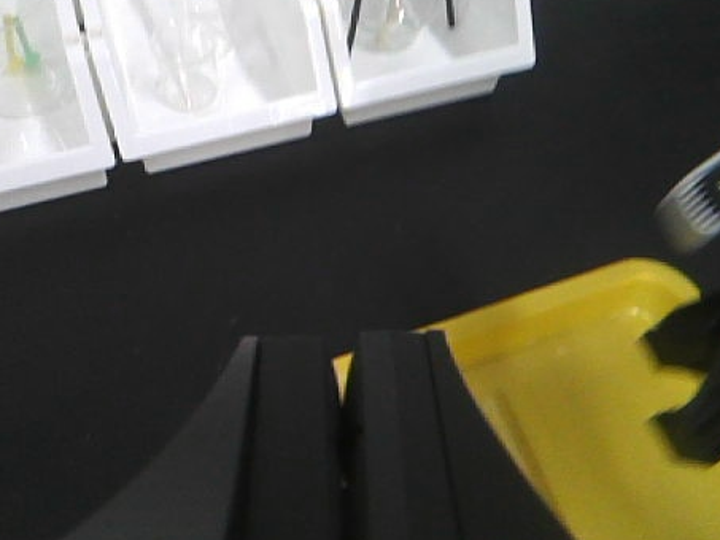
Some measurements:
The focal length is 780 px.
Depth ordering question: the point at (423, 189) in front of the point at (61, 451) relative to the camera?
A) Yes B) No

B

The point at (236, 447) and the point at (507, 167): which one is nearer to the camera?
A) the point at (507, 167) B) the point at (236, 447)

B

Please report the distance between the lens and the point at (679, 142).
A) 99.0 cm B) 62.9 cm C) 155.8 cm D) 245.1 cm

B

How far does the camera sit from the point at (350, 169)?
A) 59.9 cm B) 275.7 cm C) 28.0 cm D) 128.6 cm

A

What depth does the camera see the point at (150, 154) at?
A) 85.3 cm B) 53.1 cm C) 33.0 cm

B

